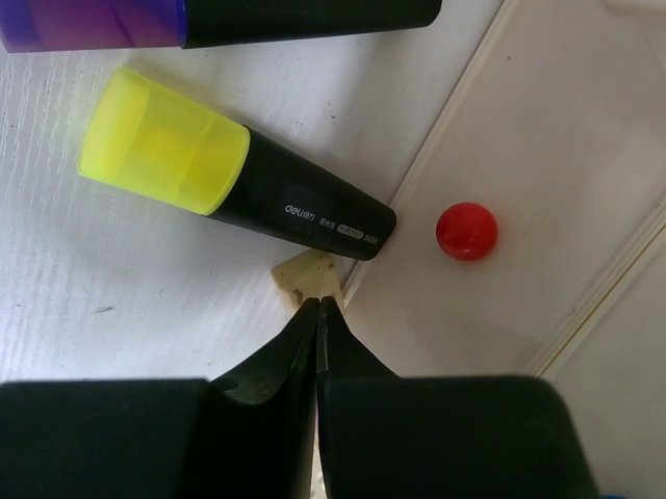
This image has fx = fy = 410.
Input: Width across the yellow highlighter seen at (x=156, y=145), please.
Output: ~2.5 centimeters
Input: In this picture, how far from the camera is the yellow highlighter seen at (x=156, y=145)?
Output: ~9.4 centimeters
